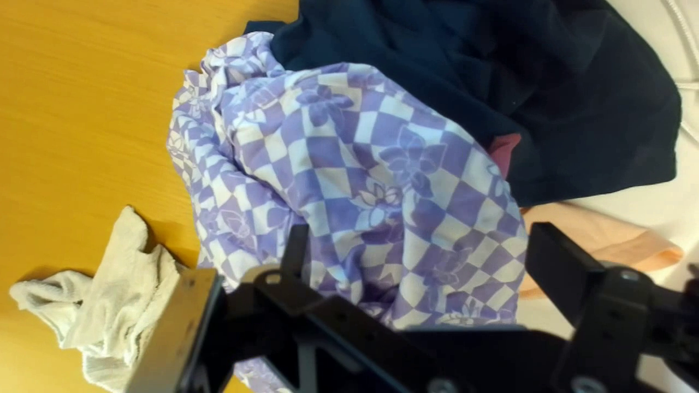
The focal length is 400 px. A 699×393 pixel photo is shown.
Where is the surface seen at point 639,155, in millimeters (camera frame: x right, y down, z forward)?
(243, -34, 336)

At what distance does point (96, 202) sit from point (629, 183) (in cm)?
56.3

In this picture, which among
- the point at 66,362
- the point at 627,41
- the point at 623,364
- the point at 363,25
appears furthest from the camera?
the point at 66,362

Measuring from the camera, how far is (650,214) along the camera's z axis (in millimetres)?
367

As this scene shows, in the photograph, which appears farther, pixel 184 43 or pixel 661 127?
pixel 184 43

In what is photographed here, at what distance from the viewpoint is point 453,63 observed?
19.9cm

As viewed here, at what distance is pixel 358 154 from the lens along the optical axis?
19.2 centimetres

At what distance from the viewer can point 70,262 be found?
1.717 ft

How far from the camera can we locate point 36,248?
52.6 cm

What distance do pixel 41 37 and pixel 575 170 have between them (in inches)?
21.19

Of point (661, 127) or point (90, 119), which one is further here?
point (90, 119)

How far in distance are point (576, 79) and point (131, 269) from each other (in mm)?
497

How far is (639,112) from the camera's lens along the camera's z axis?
1.034ft

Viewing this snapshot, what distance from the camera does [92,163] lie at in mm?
460

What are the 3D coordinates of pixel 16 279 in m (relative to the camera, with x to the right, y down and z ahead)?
(-0.459, 0.115, 0.555)

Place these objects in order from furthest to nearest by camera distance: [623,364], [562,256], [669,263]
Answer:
[669,263]
[562,256]
[623,364]

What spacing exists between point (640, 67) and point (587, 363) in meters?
0.307

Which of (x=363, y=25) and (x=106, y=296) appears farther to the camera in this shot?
(x=106, y=296)

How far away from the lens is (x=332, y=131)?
7.49 inches

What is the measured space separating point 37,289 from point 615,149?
671 mm

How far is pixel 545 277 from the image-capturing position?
147 millimetres

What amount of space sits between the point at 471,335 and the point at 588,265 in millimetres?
54

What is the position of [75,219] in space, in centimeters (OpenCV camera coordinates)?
(-33.8, 2.8, 49.6)
